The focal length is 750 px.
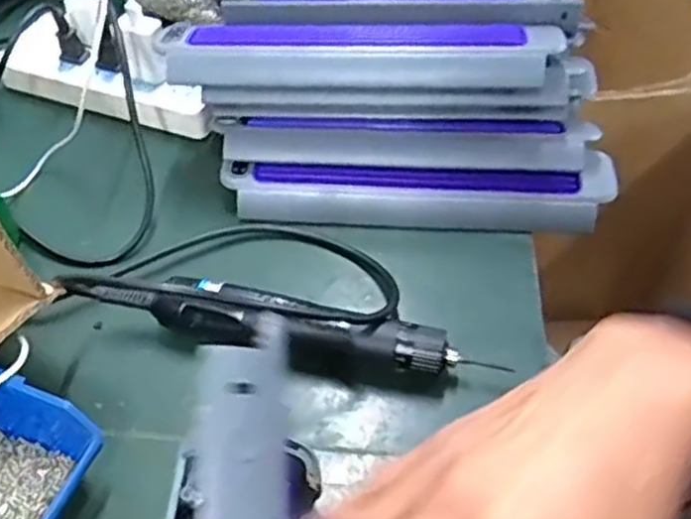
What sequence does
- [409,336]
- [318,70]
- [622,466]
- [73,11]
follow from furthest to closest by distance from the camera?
[73,11], [318,70], [409,336], [622,466]

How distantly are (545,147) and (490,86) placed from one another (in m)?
0.066

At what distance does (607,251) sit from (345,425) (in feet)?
3.032

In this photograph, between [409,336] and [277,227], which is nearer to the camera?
[409,336]

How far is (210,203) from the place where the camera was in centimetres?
61.5

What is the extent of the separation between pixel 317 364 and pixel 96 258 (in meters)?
0.204

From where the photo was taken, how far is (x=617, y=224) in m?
1.247

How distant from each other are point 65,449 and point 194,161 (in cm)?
28.5

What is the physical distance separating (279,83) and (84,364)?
25.4cm

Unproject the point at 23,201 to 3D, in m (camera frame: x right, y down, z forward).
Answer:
(-0.269, -0.048, 0.609)

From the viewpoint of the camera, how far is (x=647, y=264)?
4.233ft

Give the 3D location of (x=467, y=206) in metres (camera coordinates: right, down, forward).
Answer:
(0.093, -0.041, 0.593)

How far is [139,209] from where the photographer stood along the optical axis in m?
0.604

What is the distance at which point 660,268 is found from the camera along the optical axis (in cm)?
129.1

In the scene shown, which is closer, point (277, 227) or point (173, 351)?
point (173, 351)

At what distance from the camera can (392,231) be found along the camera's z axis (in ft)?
1.979

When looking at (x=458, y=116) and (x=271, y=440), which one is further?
(x=458, y=116)

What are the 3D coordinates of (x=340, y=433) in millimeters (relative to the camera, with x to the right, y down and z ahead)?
(-4, 110, 480)

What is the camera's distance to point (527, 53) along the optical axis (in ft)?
1.782

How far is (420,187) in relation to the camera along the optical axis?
1.955 ft

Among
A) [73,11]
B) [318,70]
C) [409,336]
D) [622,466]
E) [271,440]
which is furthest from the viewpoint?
[73,11]

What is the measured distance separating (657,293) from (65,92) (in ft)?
3.375

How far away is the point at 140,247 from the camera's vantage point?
23.18 inches
